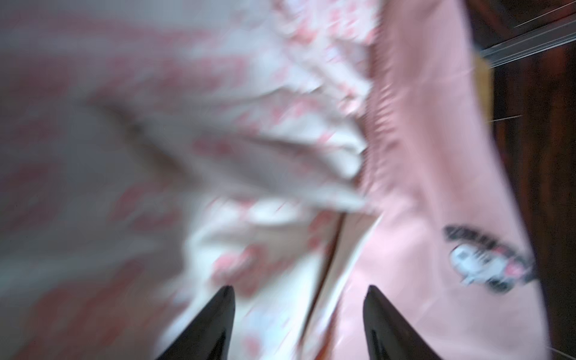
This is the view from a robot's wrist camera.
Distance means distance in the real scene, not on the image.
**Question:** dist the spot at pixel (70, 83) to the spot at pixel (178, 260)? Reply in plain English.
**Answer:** Around 93mm.

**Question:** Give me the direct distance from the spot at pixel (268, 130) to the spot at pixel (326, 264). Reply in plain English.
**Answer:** My estimate is 92mm.

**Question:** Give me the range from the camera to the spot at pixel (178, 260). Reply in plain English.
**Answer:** About 107mm from the camera.

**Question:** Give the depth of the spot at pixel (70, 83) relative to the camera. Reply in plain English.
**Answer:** The spot at pixel (70, 83) sits about 94mm away.

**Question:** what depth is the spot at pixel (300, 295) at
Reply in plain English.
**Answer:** It's about 126mm away.

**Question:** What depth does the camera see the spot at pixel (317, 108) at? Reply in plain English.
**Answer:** The camera is 149mm from the spot at pixel (317, 108).

